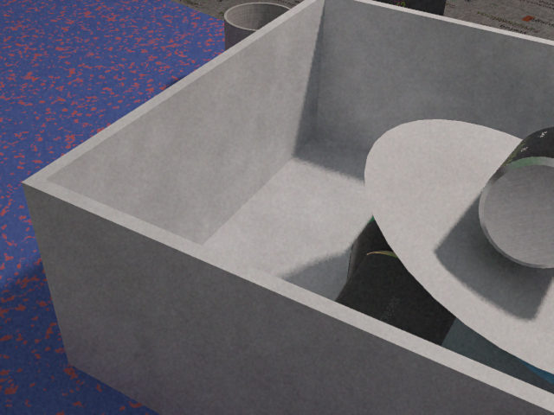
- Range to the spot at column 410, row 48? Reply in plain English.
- Depth: 65.0 cm.
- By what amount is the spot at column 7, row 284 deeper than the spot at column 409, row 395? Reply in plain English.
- Close to 24.6 cm.
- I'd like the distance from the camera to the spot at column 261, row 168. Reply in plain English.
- Close to 66.8 cm.
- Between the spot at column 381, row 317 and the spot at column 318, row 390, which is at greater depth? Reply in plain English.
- That's the spot at column 381, row 317.
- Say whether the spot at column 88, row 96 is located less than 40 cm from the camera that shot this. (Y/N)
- N.
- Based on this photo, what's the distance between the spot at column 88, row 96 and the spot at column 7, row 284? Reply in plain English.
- roughly 33.7 cm
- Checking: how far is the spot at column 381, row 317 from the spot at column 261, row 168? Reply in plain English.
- About 28.8 cm, straight-line.
